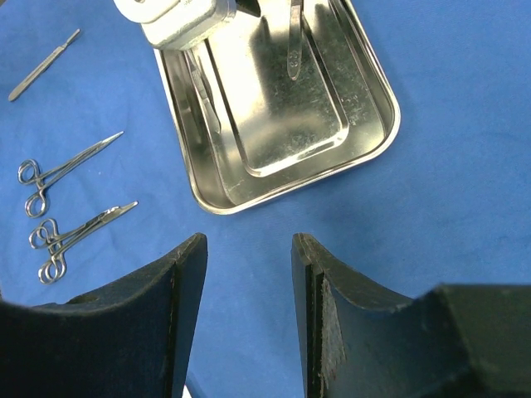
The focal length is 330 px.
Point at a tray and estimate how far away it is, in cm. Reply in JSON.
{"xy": [262, 133], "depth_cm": 28.6}
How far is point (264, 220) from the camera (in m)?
0.275
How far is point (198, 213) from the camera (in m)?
0.297
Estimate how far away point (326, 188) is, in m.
0.261
